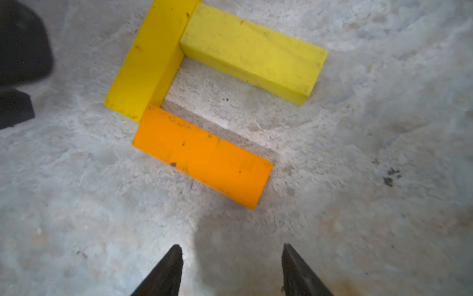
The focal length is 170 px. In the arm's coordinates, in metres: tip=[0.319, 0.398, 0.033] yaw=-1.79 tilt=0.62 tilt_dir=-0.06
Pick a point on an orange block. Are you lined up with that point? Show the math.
Orange block: pixel (229, 169)
Spot straight below the gripper: (232, 242)
Error right in the picture ≈ -0.001 m
Error up in the picture ≈ 0.044 m
Picture right, in the arm's axes = (cos(yaw), sin(yaw)) = (cos(-1.79), sin(-1.79)) = (-0.217, -0.976)
Picture up, in the arm's axes = (-sin(yaw), cos(yaw)) = (0.976, -0.217)
Move = error right × picture right + error up × picture up = -0.001 × (-0.217, -0.976) + 0.044 × (0.976, -0.217) = (0.043, -0.009) m
New position = tip + move = (0.319, 0.398) + (0.043, -0.009) = (0.362, 0.389) m
Length of the move = √(0.043² + (-0.009)²) = 0.044 m
Lined up (within 0.02 m)? 0.044 ≥ 0.02, so no
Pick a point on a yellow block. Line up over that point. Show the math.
Yellow block: pixel (273, 61)
Spot straight below the gripper: (232, 242)
Error right in the picture ≈ 0.027 m
Error up in the picture ≈ 0.104 m
Picture right, in the arm's axes = (cos(yaw), sin(yaw)) = (cos(-1.79), sin(-1.79)) = (-0.217, -0.976)
Picture up, in the arm's axes = (-sin(yaw), cos(yaw)) = (0.976, -0.217)
Move = error right × picture right + error up × picture up = 0.027 × (-0.217, -0.976) + 0.104 × (0.976, -0.217) = (0.096, -0.049) m
New position = tip + move = (0.319, 0.398) + (0.096, -0.049) = (0.415, 0.349) m
Length of the move = √(0.096² + (-0.049)²) = 0.108 m
Lined up already (within 0.02 m)? 0.108 ≥ 0.02, so no
